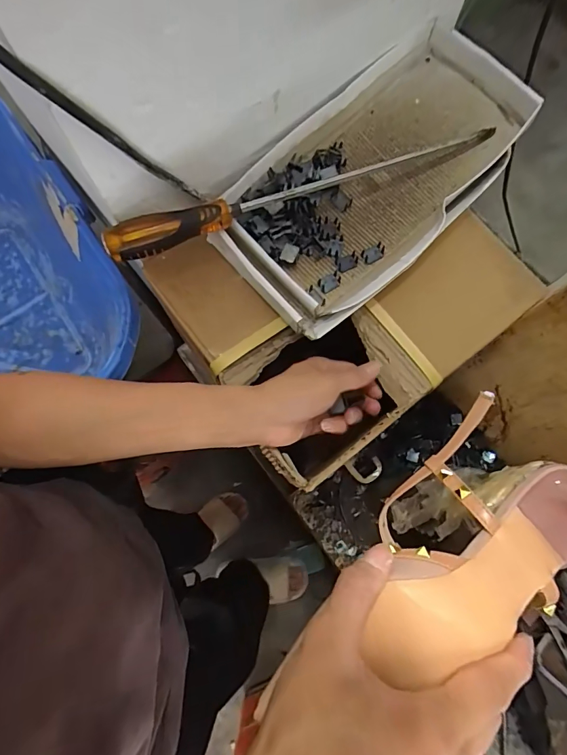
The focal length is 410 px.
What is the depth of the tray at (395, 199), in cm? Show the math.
Endpoints: (254, 289), (498, 62)
Actual size: about 34.1 cm
Apparent size = sqrt((498 - 254)^2 + (289 - 62)^2) = 333 px
Depth = focal length * actual size / apparent size = 410 * 34.1 / 333 = 42.0 cm
